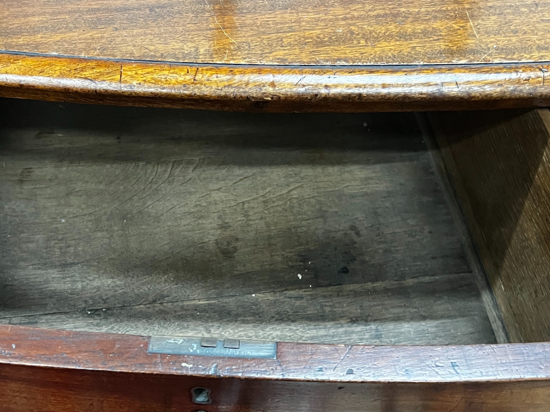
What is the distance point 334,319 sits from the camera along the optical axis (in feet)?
2.16

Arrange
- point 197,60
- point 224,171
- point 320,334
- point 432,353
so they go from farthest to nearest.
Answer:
point 224,171 > point 320,334 > point 197,60 > point 432,353

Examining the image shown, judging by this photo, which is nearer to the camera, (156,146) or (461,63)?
(461,63)

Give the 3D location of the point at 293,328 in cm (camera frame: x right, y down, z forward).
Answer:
(2, 12, 65)

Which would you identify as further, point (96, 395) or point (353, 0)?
point (353, 0)

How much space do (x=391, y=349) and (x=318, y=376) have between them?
0.16 feet

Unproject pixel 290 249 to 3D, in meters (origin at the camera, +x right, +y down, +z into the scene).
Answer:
(0.02, 0.05, 0.71)

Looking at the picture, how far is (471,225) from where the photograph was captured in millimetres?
739

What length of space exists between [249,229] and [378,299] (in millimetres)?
149

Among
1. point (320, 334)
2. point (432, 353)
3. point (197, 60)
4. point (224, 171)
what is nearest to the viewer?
point (432, 353)

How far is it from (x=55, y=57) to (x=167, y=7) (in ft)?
0.32

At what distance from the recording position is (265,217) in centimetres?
73

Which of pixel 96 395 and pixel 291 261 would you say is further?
pixel 291 261

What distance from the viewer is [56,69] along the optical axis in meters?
0.48

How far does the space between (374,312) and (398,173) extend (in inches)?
7.6

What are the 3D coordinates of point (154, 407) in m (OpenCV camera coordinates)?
(-0.08, 0.13, 0.43)

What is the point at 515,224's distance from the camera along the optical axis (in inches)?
25.2

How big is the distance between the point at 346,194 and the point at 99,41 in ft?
1.14

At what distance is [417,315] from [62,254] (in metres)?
0.35

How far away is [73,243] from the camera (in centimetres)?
69

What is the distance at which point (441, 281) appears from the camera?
2.30 feet

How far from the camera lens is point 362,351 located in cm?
40

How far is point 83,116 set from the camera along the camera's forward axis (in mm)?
822
